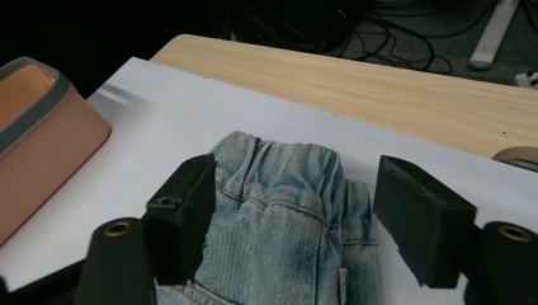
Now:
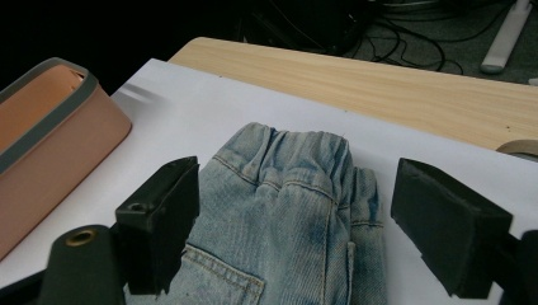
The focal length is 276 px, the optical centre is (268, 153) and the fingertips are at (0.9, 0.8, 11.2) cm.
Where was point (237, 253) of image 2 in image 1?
[220, 279]
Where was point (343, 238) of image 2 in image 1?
[334, 263]
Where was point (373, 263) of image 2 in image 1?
[367, 287]
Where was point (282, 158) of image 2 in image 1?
[267, 172]
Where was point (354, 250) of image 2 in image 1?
[346, 277]
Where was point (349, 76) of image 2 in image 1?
[339, 77]
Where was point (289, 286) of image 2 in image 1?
out of view
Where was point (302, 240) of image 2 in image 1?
[289, 270]
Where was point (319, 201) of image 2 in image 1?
[307, 224]
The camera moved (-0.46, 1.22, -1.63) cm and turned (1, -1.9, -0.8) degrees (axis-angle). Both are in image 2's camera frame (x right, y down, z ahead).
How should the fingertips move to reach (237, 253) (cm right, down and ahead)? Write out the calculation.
In image 1: (220, 279)
Lens distortion: small
With the camera's turn undone = (220, 279) rotated by (-1, 1.9, 0.8) degrees = (227, 284)
Shift in y = 284 - 253 = 31 px
Pixels from centre = 284 - 153 = 131 px
Depth = (focal length * move down - pixels from centre * move ahead) / shift = (276 * 1.22 - 131 * (-1.63)) / 31 = (336.72 - (-213.53)) / 31 = 550.25 / 31 = 17.8 cm
Right of the camera = (x - centre x) * depth / focal length = (237 - 268) * 17.8 / 276 = -2.0 cm
Down from the camera = (y - centre y) * depth / focal length = (253 - 153) * 17.8 / 276 = 6.4 cm
Offset = (right, down, depth) - fingertips = (-2.0, 6.4, 17.8) - (0.9, 0.8, 11.2) = (-2.9, 5.6, 6.6) cm
Between the fingers? no
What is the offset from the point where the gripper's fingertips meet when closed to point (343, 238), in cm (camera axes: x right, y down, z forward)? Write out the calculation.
In image 1: (334, 263)
Lens distortion: small
With the camera's turn undone = (334, 263) rotated by (-1, 1.9, 0.8) degrees = (343, 271)
Shift in y = 271 - 238 = 33 px
Pixels from centre = 271 - 153 = 118 px
Depth = (focal length * move down - pixels from centre * move ahead) / shift = (276 * 1.22 - 118 * (-1.63)) / 33 = (336.72 - (-192.34)) / 33 = 529.06 / 33 = 16.0 cm
Right of the camera = (x - centre x) * depth / focal length = (343 - 268) * 16.0 / 276 = 4.3 cm
Down from the camera = (y - centre y) * depth / focal length = (238 - 153) * 16.0 / 276 = 4.9 cm
Offset = (right, down, depth) - fingertips = (4.3, 4.9, 16.0) - (0.9, 0.8, 11.2) = (3.4, 4.1, 4.8) cm
Between the fingers? no
